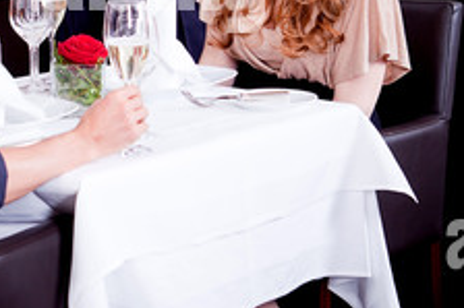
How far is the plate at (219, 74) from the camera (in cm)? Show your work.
Opposite edges: (197, 68), (237, 72)
True span ≈ 7.5 cm
Span in pixels = √((237 − 197)² + (72 − 68)²) = 40 px
Focal length ≈ 1150 px
Distance from the camera = focal length × true span ÷ span in pixels = 1150 × 7.5 ÷ 40 = 215.6 cm
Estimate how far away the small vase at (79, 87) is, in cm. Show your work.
Opposite edges: (55, 85), (102, 85)
True span ≈ 8.0 cm
Span in pixels = 102 − 55 = 47 px
Distance from the camera = focal length × true span ÷ span in pixels = 1150 × 8.0 ÷ 47 = 195.7 cm
